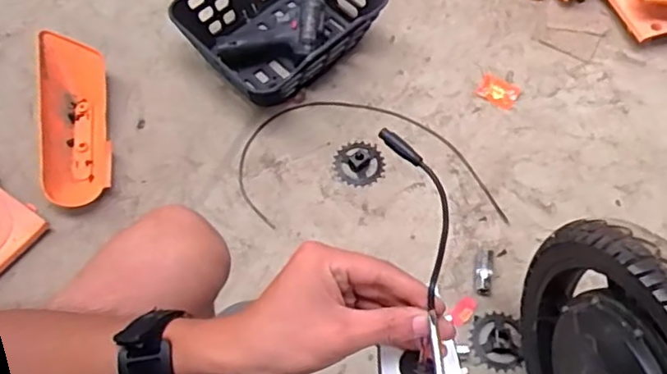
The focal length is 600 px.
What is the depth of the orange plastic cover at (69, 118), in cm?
103.8
